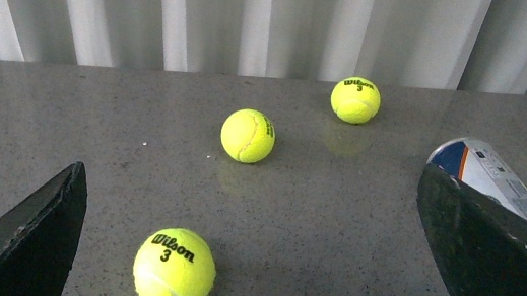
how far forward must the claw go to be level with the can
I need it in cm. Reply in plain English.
21.5 cm ahead.
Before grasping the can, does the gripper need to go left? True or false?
False
